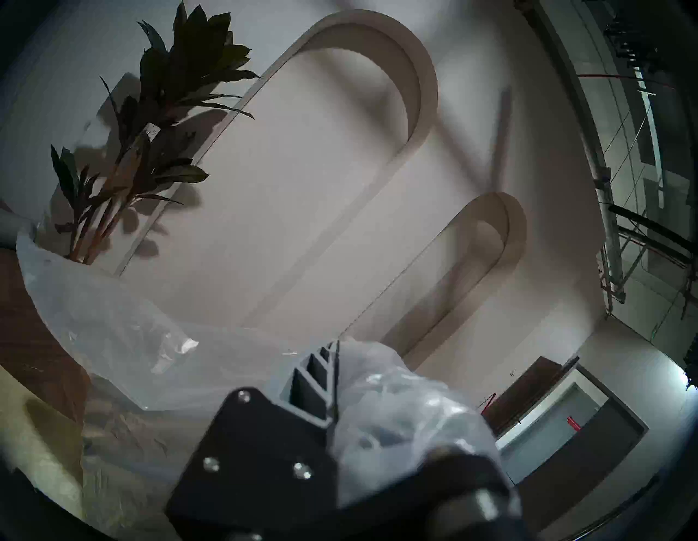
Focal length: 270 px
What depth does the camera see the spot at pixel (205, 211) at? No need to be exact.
142 cm.
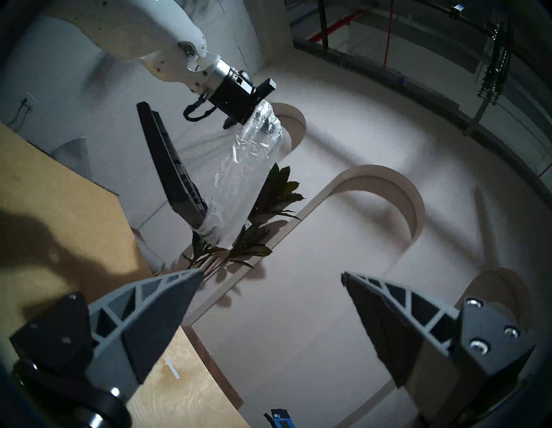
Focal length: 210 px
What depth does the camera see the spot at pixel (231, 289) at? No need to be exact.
182 cm.
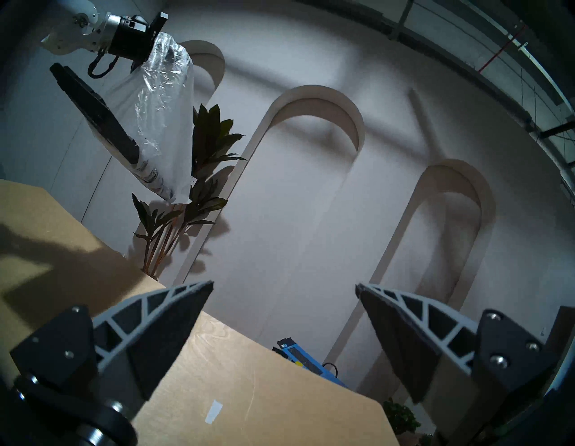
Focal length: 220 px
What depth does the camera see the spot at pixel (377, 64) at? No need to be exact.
166 cm.
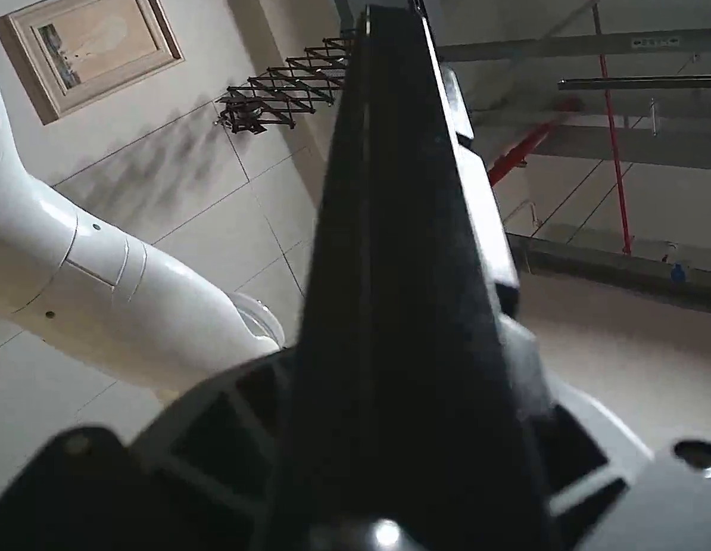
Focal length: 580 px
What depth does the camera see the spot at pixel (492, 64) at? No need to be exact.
460 cm.
